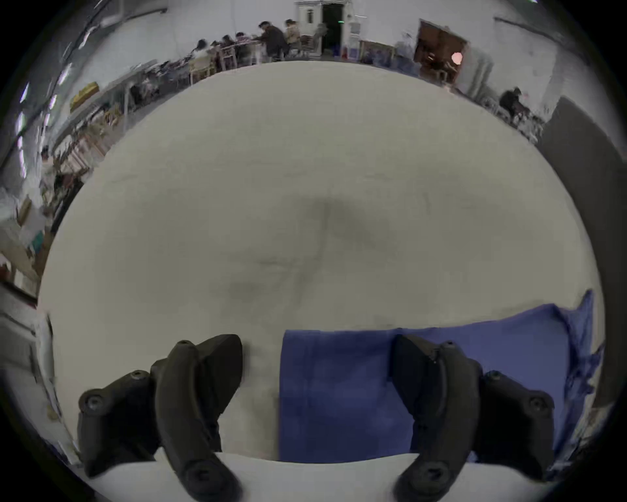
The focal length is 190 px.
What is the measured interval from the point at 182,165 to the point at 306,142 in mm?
150

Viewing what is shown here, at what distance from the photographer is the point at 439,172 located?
171mm

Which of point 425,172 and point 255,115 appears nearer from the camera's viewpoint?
point 425,172

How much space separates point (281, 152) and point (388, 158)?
113 mm

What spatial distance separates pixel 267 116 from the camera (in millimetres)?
211

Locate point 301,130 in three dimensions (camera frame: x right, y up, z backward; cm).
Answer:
(-1.5, 14.4, -19.1)

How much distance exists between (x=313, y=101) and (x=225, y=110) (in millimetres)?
147

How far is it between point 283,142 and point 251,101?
0.544 feet

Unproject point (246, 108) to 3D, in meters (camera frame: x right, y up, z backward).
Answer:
(-0.109, 0.231, -0.228)

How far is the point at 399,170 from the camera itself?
166mm

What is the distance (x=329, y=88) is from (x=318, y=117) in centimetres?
12.3

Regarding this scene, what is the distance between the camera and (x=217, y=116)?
220 millimetres

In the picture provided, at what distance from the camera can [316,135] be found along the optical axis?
187 mm

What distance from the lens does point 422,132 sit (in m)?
0.211

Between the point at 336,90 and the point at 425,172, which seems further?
the point at 336,90

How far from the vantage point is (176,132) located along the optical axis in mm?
212

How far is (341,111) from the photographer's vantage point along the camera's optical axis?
21.9cm

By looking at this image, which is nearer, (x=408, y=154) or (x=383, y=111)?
(x=408, y=154)

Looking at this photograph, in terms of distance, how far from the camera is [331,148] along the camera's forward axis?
0.574 ft

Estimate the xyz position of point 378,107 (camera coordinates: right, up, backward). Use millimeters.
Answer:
(106, 235, -231)

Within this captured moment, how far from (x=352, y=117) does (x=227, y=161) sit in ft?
0.584
